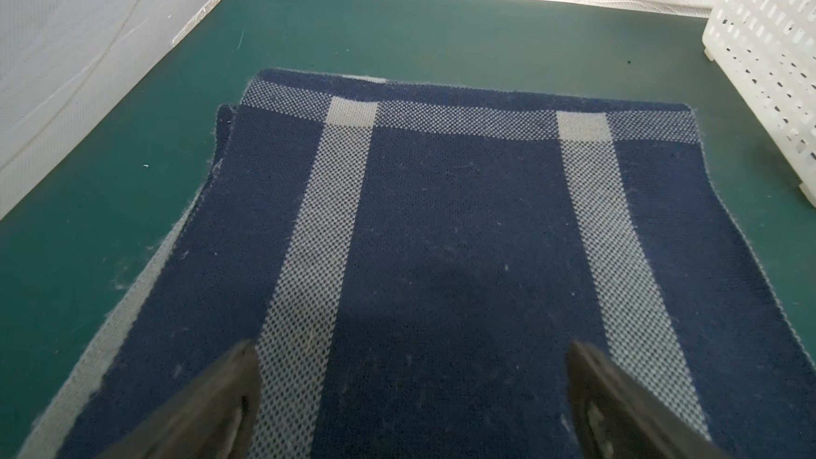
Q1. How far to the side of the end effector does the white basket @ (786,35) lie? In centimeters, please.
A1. 25.3 right

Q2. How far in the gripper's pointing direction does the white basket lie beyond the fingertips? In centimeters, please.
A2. 17.2

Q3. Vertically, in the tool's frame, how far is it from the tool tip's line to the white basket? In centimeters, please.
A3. 7.7 up

